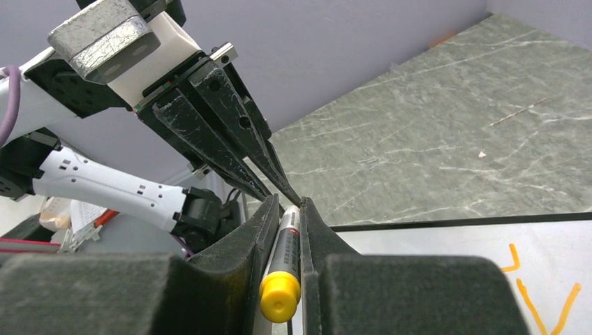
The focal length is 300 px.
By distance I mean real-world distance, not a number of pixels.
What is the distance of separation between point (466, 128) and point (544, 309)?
36.9 cm

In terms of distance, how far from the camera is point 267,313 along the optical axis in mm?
77

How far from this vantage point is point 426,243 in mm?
278

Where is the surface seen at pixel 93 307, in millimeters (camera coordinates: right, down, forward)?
(-21, 14, 31)

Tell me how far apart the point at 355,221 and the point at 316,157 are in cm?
18.5

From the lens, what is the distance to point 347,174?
1.940 ft

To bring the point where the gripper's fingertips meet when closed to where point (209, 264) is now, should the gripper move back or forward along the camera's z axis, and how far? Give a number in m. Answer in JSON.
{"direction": "back", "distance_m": 0.078}

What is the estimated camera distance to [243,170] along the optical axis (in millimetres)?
219

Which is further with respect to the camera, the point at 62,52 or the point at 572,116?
the point at 572,116

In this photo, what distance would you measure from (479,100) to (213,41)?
53.8 cm

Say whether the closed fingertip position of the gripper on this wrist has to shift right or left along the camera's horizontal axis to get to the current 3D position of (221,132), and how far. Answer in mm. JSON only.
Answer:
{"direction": "left", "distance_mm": 50}

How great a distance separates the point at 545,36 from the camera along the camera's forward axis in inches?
23.39

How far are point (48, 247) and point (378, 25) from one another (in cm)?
108.3

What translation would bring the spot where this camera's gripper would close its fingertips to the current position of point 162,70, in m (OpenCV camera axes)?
(-0.084, -0.080, 0.044)

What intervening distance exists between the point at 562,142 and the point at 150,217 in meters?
0.643

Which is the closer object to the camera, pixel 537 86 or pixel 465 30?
pixel 537 86

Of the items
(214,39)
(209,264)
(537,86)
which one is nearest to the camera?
(209,264)

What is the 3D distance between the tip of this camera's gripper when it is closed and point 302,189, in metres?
0.467

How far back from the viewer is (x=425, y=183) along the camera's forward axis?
0.510 meters

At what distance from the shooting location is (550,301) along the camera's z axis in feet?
0.780

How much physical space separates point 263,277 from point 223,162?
0.460ft

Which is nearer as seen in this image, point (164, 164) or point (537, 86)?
point (537, 86)

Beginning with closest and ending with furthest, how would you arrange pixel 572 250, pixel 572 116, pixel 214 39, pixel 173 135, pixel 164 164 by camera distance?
1. pixel 173 135
2. pixel 572 250
3. pixel 572 116
4. pixel 214 39
5. pixel 164 164

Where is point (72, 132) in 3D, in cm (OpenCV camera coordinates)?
(-51.9, -7.5, 68.1)

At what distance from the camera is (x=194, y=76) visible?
0.632 feet

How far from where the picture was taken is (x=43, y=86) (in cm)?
27.0

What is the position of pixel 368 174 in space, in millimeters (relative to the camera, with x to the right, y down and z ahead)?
(126, 17, 569)
